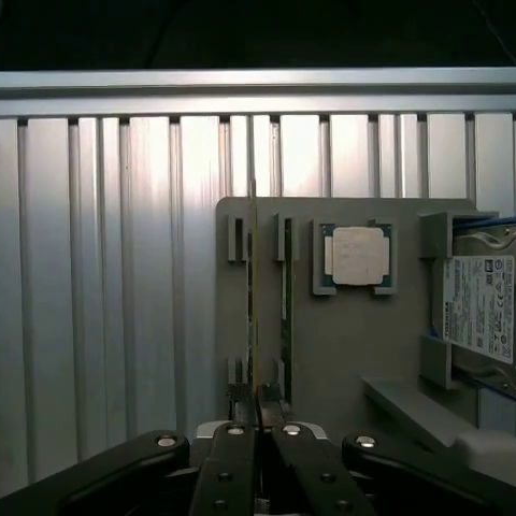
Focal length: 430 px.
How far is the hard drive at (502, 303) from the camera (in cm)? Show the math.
Physical span ≈ 10.3 cm
Edge pixels: (502, 218), (502, 392)
Apparent span = 392 − 218 = 174 px
Distance = focal length × physical span / apparent span = 430 × 10.3 / 174 = 25.5 cm
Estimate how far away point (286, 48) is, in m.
1.14
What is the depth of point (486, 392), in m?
0.34
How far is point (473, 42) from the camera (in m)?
1.17
